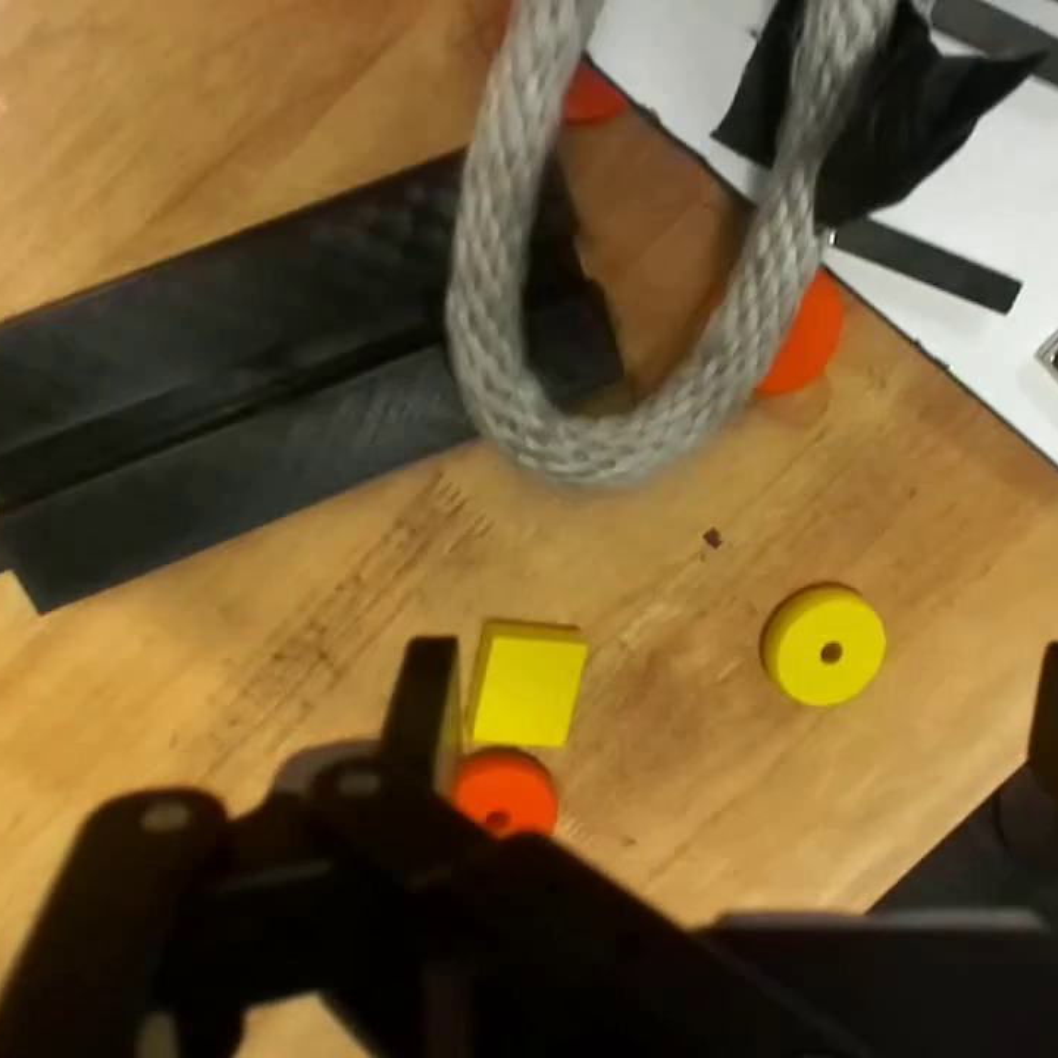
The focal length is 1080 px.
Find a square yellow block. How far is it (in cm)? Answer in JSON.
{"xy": [528, 670], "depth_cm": 29.1}
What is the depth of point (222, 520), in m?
0.25
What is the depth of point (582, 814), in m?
0.33
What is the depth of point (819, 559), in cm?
31.5
